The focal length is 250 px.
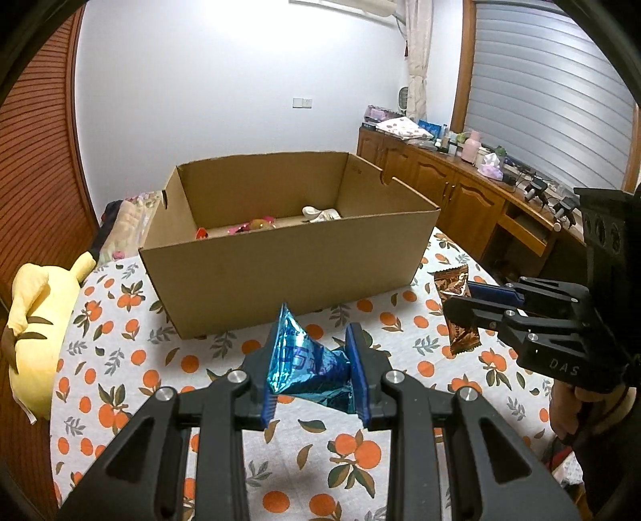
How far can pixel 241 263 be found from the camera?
0.195 m

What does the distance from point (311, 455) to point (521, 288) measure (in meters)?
0.217

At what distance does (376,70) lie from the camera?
1.699m

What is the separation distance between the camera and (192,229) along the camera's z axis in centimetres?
34.9

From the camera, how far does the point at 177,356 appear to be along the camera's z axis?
8.34 inches

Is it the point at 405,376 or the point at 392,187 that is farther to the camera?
the point at 392,187

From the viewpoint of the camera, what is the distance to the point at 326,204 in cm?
46.1

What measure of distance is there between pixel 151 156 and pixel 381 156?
1906 millimetres

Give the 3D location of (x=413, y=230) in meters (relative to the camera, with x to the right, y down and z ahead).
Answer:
(0.102, -0.039, 0.253)

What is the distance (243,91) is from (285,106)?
377mm

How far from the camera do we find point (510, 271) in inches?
48.74

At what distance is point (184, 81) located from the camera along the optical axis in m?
1.234

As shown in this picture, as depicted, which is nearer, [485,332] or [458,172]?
[485,332]

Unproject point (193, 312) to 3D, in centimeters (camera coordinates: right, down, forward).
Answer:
(-11.9, 4.4, 21.0)

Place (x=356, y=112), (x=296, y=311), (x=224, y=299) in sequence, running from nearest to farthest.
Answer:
1. (x=224, y=299)
2. (x=296, y=311)
3. (x=356, y=112)

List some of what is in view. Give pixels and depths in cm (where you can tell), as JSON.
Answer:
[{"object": "wooden sideboard", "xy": [461, 192], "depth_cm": 126.0}, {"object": "yellow plush toy", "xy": [36, 321]}, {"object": "orange-print tablecloth", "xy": [120, 329], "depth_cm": 22.0}, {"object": "copper snack", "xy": [464, 338], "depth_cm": 15.1}, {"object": "open cardboard box", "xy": [281, 277], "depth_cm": 22.3}, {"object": "blue foil snack", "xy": [305, 365], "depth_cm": 8.5}]

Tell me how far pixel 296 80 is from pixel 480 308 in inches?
83.39

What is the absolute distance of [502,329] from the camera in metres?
0.115
